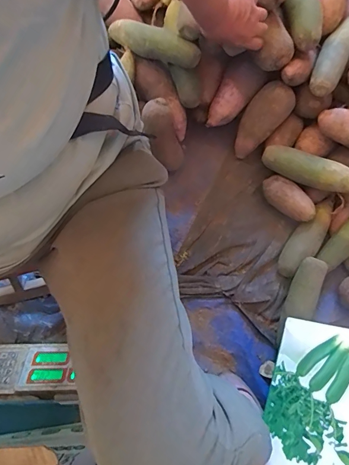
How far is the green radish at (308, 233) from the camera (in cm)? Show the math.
Edge pixels: (332, 199), (280, 274)
Real size ≈ 18.5 cm
Apparent size = sqrt((332 - 280)^2 + (274 - 199)^2) = 91 px
Focal length ≈ 370 px
Depth = focal length * real size / apparent size = 370 * 18.5 / 91 = 75.2 cm
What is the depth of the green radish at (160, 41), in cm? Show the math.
Edge pixels: (108, 31), (200, 55)
Real size ≈ 17.7 cm
Apparent size = sqrt((200 - 108)^2 + (55 - 31)^2) = 95 px
Depth = focal length * real size / apparent size = 370 * 17.7 / 95 = 68.9 cm
